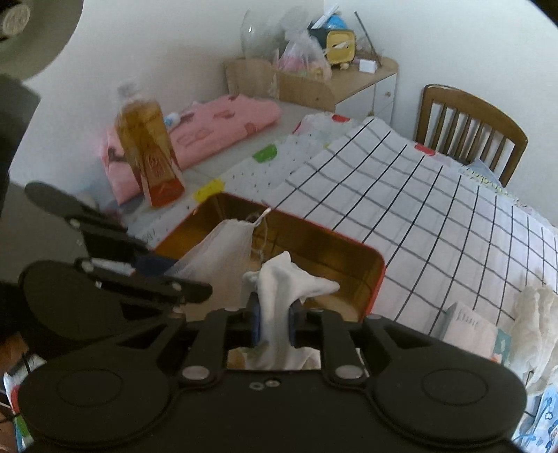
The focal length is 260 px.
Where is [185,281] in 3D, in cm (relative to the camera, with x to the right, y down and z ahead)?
(-5.9, 2.9, 16.6)

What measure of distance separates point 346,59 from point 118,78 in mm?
731

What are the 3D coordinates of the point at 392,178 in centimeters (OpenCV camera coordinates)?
(17.7, -9.0, 35.5)

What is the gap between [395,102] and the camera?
922mm

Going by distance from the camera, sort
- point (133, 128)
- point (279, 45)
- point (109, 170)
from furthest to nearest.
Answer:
1. point (279, 45)
2. point (109, 170)
3. point (133, 128)

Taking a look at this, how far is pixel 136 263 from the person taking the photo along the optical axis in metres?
0.159

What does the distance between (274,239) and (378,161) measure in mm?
239

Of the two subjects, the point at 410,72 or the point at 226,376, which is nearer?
the point at 226,376

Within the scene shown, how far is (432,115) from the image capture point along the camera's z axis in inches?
32.04

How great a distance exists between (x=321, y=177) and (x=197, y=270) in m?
0.238

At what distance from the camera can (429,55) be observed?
680mm

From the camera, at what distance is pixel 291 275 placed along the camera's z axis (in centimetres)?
13.5

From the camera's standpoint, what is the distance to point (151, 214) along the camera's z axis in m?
0.345

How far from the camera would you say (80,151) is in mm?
441

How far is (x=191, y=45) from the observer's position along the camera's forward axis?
0.515 metres

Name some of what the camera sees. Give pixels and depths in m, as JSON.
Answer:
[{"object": "bottle", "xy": [148, 149], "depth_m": 0.286}]

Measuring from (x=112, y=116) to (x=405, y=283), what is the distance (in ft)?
2.121

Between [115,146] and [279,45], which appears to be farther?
[279,45]
